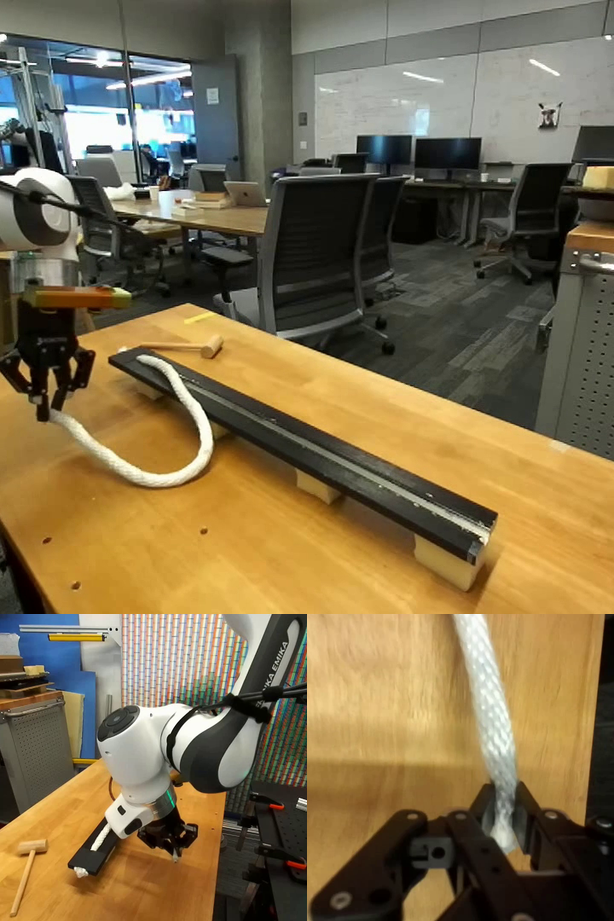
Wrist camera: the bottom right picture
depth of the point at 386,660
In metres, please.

0.194 m.

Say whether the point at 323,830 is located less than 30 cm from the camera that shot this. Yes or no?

Yes.

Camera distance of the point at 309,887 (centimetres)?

18.8 cm.

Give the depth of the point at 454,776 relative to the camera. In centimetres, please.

21.4 cm.

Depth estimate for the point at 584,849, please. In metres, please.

0.099 m.

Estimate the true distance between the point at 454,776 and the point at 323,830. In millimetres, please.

90 mm.

